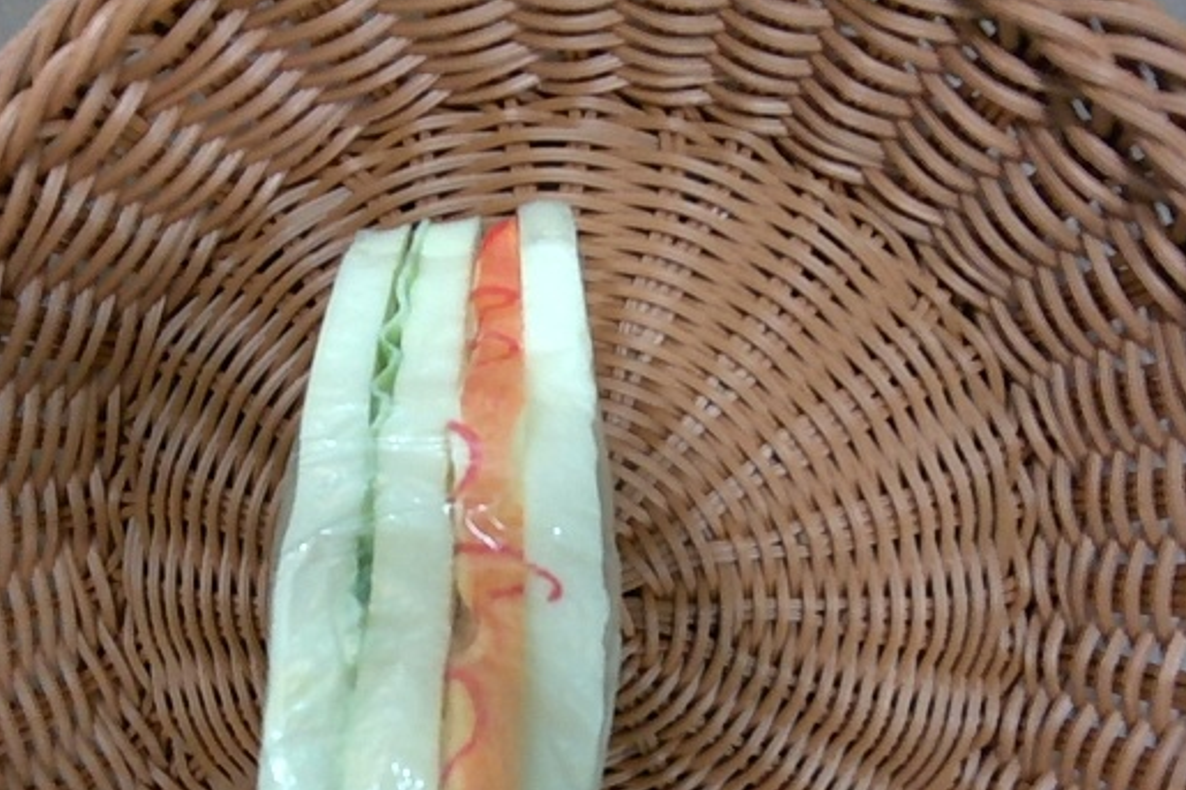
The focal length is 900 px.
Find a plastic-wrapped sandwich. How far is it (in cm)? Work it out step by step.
Pixel: (443, 602)
Edges: (272, 623), (615, 647)
Span in pixels = sqrt((615 - 272)^2 + (647 - 623)^2) = 344 px
Real span: about 5.2 cm
Distance = focal length * real span / span in pixels = 900 * 5.2 / 344 = 13.6 cm
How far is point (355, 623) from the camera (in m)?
0.13
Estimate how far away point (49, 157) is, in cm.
16.7
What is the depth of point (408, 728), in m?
0.12
